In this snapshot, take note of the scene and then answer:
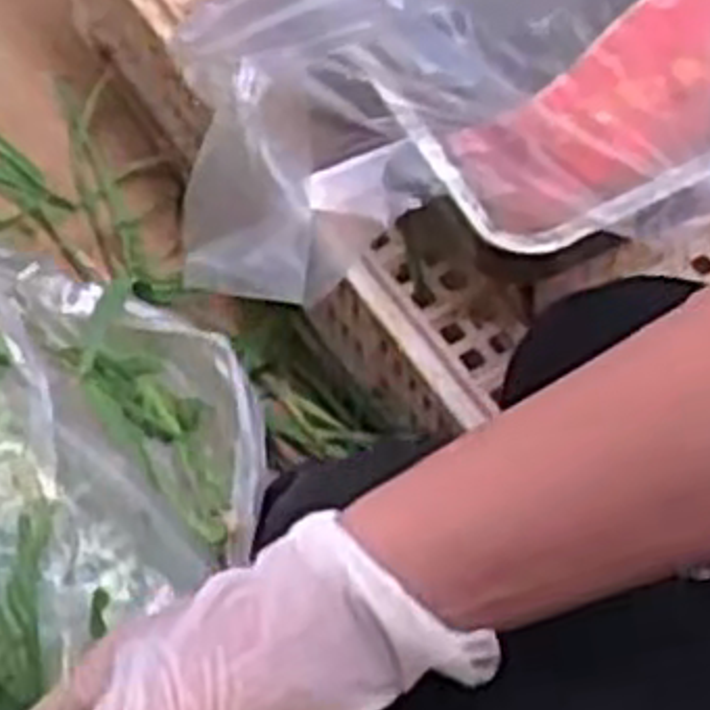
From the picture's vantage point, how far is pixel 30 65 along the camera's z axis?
3.697 ft

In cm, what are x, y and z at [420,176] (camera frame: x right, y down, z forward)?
(3.4, -9.1, 74.8)

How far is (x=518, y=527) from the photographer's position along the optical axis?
0.41 metres

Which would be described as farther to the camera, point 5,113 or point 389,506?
point 5,113

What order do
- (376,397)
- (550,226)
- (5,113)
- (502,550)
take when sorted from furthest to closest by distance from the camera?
(5,113), (376,397), (550,226), (502,550)

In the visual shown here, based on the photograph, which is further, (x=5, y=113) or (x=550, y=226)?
(x=5, y=113)

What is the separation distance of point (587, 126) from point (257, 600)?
1.356ft

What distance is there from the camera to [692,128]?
2.438ft

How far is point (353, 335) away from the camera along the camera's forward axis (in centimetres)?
93.9

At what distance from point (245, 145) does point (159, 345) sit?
0.352ft

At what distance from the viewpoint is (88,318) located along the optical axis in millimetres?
707

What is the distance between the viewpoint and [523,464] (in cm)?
40.4

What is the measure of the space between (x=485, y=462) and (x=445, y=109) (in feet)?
1.25

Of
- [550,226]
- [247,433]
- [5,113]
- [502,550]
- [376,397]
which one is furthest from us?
[5,113]

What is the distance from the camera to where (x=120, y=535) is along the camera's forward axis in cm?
56.8

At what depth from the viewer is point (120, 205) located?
1060mm

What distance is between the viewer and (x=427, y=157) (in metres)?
0.75

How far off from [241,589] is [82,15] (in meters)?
0.78

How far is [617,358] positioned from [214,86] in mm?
310

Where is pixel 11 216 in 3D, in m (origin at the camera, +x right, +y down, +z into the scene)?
(-0.245, -0.099, 1.050)

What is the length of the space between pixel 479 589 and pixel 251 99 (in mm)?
309

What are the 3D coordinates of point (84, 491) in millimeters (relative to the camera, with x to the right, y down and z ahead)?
(-104, 53, 571)
